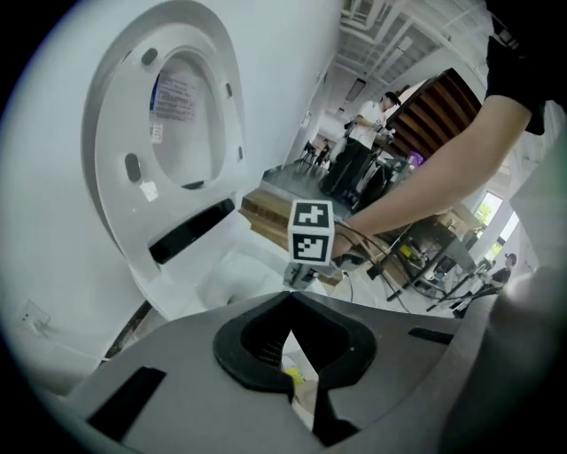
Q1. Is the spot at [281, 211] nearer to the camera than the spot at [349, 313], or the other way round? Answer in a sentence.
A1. Looking at the spot at [349, 313] and the spot at [281, 211], the camera sits closer to the spot at [349, 313].

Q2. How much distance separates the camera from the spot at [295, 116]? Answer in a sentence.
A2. The range from the camera to the spot at [295, 116] is 142.3 cm.

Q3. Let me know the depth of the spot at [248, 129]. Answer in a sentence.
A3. In this image, the depth of the spot at [248, 129] is roughly 69.3 cm.

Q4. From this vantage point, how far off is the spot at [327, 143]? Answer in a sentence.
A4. In this image, the depth of the spot at [327, 143] is roughly 384.5 cm.

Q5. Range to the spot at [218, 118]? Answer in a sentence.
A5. From the lens, the spot at [218, 118] is about 27.1 cm away.

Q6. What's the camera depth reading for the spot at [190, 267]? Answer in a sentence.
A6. The camera is separated from the spot at [190, 267] by 26.9 cm.

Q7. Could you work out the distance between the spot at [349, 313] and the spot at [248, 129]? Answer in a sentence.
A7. The segment joining the spot at [349, 313] and the spot at [248, 129] has a length of 93.2 cm.

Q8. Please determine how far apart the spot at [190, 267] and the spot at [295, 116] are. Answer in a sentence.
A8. The spot at [190, 267] and the spot at [295, 116] sit about 191.0 cm from each other.

